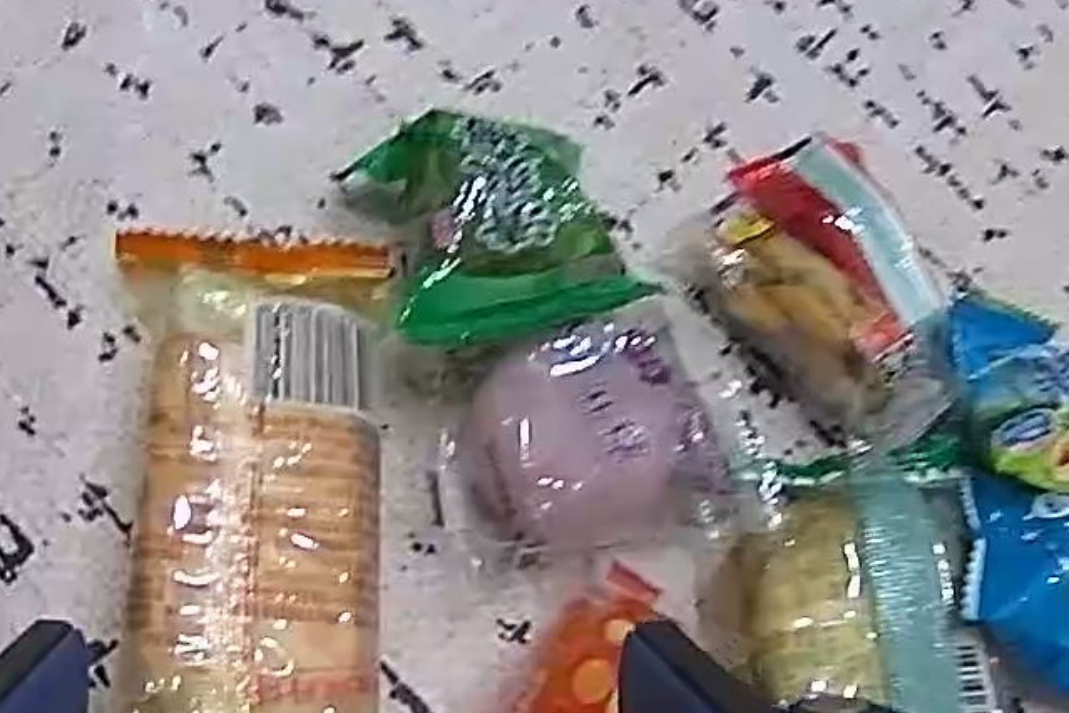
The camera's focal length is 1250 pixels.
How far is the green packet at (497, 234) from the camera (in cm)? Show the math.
Physical span: about 4.2 cm
Endpoints: (454, 113), (534, 335)
Span in the image = sqrt((534 - 454)^2 + (335 - 113)^2) = 236 px
Distance from the camera = focal length * physical span / span in the image = 1250 * 4.2 / 236 = 22.2 cm
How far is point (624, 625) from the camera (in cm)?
19.2
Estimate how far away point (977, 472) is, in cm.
21.4
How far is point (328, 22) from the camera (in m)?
0.258
